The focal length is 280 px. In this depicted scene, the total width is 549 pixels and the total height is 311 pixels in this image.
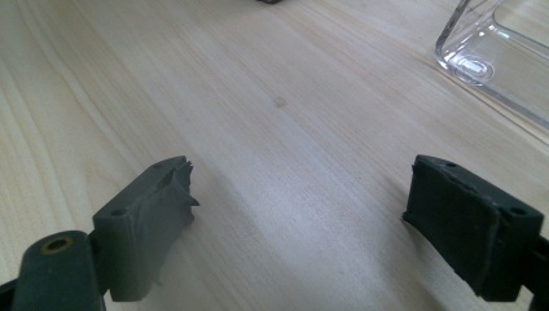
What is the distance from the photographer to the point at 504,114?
122 mm

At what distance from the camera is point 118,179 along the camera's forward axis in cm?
11.0

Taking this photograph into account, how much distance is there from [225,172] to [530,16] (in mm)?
183

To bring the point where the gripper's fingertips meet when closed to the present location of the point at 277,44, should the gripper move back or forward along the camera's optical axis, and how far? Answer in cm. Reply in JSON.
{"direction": "forward", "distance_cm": 3.4}

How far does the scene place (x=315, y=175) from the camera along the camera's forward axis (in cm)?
11.0

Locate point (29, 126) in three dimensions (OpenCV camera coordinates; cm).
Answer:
(-10.8, -1.3, 12.3)

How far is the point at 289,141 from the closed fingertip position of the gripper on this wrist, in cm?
1.3

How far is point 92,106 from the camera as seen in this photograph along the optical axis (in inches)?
5.06

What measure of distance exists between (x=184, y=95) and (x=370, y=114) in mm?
85

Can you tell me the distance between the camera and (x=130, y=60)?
0.468 ft

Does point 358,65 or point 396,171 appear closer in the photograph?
point 396,171

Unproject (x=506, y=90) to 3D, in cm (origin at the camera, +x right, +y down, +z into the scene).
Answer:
(10.7, -3.0, 12.8)

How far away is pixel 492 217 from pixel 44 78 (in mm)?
186

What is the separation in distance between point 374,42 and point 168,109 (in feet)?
0.356

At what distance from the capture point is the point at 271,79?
0.440 feet

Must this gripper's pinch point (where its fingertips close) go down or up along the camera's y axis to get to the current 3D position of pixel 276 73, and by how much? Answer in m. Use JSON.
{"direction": "up", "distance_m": 0.046}

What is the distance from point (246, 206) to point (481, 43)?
0.144 m

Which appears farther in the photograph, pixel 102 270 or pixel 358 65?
pixel 358 65

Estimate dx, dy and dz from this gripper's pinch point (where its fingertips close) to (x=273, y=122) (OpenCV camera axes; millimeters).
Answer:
(-9, -21, 10)

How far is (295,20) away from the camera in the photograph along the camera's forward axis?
15.5 cm

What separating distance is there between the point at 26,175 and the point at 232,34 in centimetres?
11.3

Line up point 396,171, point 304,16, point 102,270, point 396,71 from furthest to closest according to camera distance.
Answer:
point 304,16 > point 396,71 > point 396,171 > point 102,270

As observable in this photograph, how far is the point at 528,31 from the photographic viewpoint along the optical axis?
0.481 feet

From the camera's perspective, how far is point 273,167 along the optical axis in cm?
11.1

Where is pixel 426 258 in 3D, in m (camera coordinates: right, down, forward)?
(0.051, 0.035, 0.094)

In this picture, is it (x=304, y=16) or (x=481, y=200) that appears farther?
(x=304, y=16)

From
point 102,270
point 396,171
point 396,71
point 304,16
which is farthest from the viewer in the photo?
point 304,16
